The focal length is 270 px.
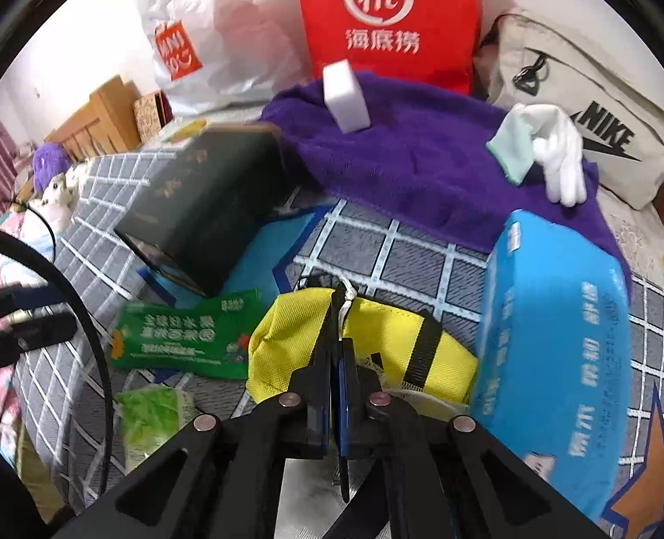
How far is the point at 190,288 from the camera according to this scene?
6.68 inches

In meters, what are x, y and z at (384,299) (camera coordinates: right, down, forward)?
(0.031, 0.018, 0.158)

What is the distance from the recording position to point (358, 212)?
0.194m

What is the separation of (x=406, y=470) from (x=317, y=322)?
0.090 meters

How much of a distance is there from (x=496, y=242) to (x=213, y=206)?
170 mm

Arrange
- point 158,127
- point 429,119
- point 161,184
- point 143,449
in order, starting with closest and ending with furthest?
point 143,449
point 161,184
point 429,119
point 158,127

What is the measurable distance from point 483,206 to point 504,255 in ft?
0.125

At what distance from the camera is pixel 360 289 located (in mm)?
164

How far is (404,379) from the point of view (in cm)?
11.3

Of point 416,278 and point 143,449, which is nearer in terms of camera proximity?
point 143,449

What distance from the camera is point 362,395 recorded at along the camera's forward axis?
81mm

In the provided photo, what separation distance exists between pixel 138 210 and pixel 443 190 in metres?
0.196

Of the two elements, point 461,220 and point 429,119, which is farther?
point 429,119

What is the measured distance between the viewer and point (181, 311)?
0.161m

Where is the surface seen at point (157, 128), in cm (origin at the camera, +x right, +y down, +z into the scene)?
(-53.2, -43.4, 61.2)

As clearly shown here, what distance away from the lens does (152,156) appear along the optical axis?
0.879 ft

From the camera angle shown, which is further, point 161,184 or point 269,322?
point 161,184

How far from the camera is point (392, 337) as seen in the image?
0.124 m

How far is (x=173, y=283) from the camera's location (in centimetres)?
18.4

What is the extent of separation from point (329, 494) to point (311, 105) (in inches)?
13.25

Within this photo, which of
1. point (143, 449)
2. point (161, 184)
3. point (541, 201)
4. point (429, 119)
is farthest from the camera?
point (429, 119)

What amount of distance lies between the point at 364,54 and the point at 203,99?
0.248 meters

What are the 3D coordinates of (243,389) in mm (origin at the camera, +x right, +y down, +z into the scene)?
(-50, 67, 136)
